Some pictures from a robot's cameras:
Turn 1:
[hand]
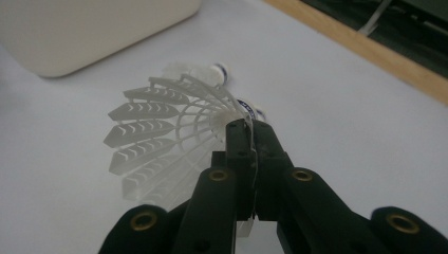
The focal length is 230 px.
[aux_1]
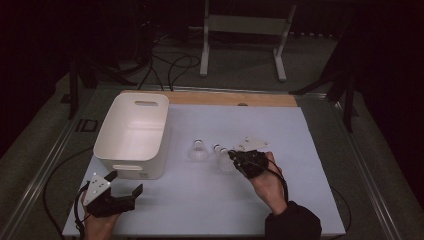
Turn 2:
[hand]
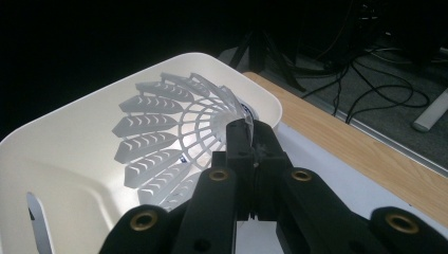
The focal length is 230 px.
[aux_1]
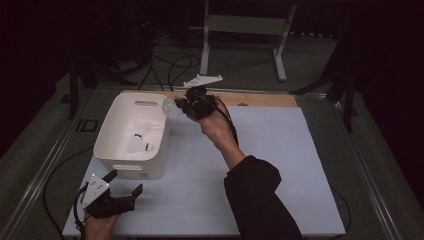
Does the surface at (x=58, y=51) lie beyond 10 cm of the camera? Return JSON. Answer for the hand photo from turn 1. {"result": true}
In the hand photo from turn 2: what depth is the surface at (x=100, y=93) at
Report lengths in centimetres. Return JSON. {"result_cm": 28.1}
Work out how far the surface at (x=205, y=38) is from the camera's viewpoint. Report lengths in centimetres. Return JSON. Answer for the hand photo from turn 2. {"result_cm": 145.9}
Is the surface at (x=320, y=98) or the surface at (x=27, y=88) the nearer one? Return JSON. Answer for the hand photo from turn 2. {"result": "surface at (x=27, y=88)"}
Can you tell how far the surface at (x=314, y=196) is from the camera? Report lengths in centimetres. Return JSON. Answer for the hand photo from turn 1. {"result_cm": 6.3}
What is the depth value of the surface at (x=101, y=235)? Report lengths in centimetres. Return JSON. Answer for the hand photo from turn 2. {"result_cm": 30.2}
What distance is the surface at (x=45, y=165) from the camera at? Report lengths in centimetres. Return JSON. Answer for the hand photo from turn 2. {"result_cm": 27.4}
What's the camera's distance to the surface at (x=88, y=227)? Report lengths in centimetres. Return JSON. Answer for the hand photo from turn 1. {"result_cm": 18.2}
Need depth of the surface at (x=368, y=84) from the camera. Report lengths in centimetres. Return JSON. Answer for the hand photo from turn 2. {"result_cm": 144.3}
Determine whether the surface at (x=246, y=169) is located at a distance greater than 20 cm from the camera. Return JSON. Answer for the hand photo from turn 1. {"result": false}
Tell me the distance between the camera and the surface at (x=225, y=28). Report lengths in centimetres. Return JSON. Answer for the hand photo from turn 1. {"result_cm": 34.2}
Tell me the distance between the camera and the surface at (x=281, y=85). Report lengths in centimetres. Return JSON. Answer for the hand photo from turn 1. {"result_cm": 29.4}
